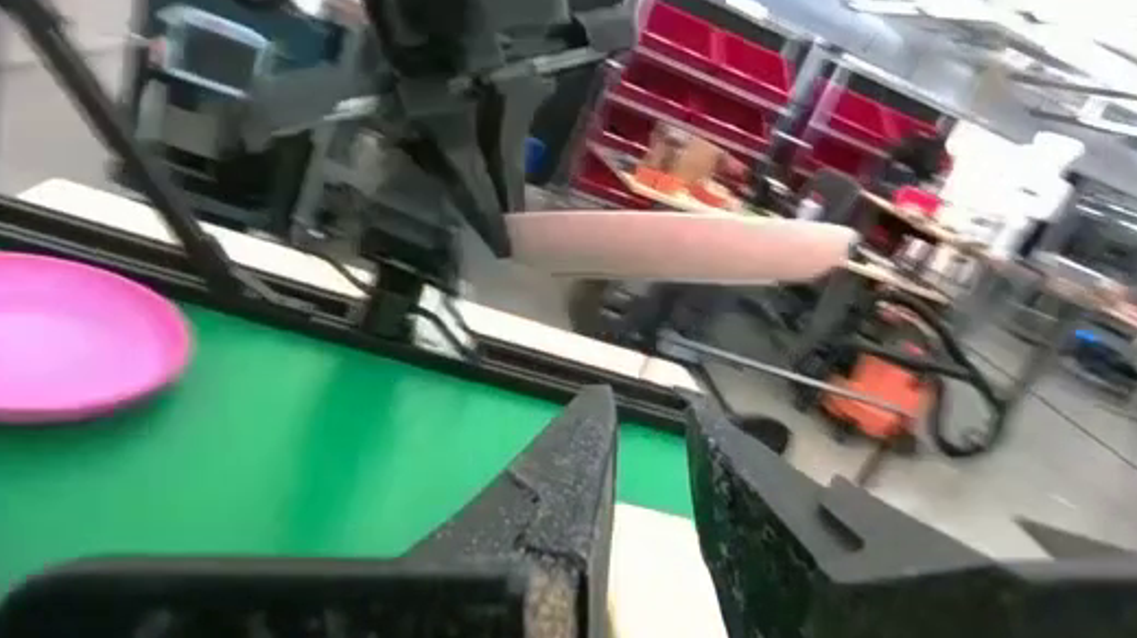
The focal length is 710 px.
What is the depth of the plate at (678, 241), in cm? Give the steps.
Actual span ≈ 2.8 cm
Edges: (681, 213), (681, 280)
Apparent span = 280 - 213 = 67 px
Distance = focal length * actual span / apparent span = 710 * 2.8 / 67 = 29.7 cm
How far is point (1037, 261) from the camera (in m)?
3.258
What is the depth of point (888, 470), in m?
2.892
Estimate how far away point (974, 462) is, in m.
3.374
